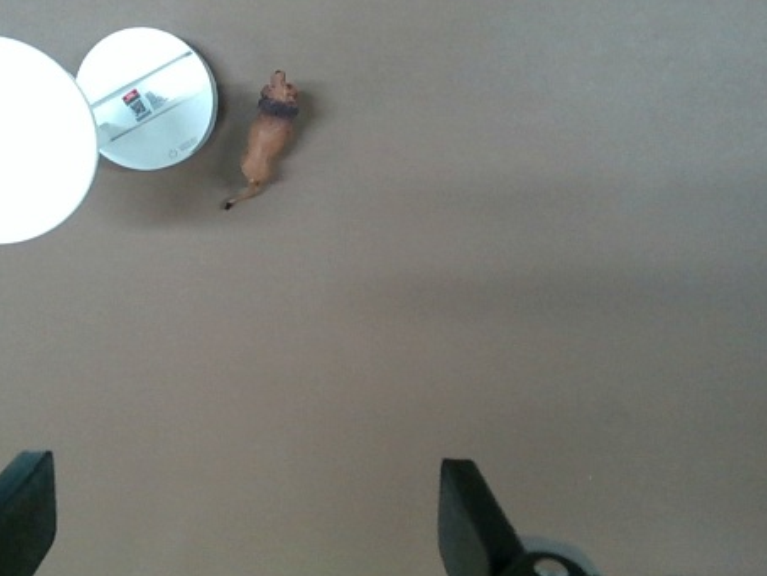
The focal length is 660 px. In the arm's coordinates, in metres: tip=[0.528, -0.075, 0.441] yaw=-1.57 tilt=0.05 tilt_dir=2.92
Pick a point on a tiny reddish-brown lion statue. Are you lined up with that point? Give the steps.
Tiny reddish-brown lion statue: at (271, 130)
Going straight down, the gripper lands at: (283, 249)
Offset right in the picture ≈ -0.007 m
Offset up in the picture ≈ 0.106 m
Picture right, in the arm's axes = (cos(yaw), sin(yaw)) = (cos(-1.57), sin(-1.57)) = (0.001, -1.000)
Picture up, in the arm's axes = (-sin(yaw), cos(yaw)) = (1.000, 0.001)
Move = offset right · picture right + offset up · picture up = -0.007 · (0.001, -1.000) + 0.106 · (1.000, 0.001) = (0.106, 0.007) m
Goal = tip + move = (0.528, -0.075) + (0.106, 0.007) = (0.634, -0.068) m
Distance to move = √(0.106² + 0.007²) = 0.106 m
Lined up (within 0.02 m)? 0.106 ≥ 0.02, so no
